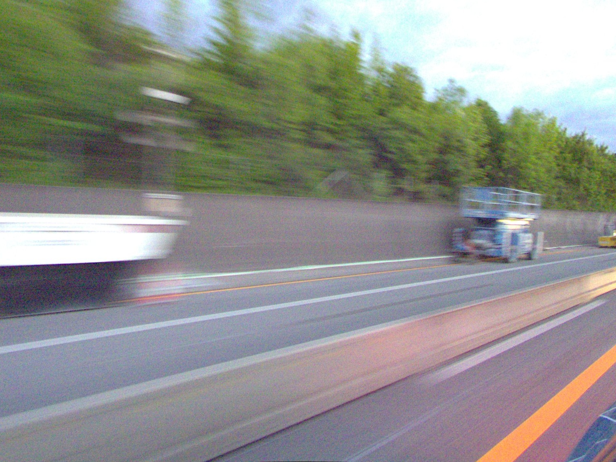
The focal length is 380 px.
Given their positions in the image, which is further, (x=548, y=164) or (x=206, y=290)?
(x=548, y=164)

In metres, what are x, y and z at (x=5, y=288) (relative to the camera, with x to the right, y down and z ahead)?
(-4.63, 0.84, 5.82)

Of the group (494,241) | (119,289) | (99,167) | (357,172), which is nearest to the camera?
(119,289)

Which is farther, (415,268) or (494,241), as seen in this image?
(494,241)

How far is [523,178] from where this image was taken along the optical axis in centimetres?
3225

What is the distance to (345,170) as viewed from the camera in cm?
1686

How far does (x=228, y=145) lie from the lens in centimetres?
1401

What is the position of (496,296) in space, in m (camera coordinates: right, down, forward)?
(4.09, 1.36, 8.32)

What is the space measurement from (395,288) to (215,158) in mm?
8417

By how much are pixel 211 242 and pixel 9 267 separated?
4965 mm

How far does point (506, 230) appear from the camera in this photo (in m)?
16.1

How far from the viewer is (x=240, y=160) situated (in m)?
13.6

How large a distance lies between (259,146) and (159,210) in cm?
601

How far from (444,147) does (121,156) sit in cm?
1981

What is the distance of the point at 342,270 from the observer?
11963mm

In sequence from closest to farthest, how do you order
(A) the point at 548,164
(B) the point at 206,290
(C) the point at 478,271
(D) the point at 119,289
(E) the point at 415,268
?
1. (D) the point at 119,289
2. (B) the point at 206,290
3. (C) the point at 478,271
4. (E) the point at 415,268
5. (A) the point at 548,164

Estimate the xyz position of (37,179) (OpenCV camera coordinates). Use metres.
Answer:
(-6.70, -1.22, 9.41)

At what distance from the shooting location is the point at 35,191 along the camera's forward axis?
311 inches

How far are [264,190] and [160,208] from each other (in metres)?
4.40

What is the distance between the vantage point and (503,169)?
3008 centimetres

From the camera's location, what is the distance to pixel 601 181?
46.4m

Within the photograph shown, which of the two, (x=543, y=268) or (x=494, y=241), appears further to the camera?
(x=494, y=241)

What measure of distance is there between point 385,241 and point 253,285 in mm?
7352
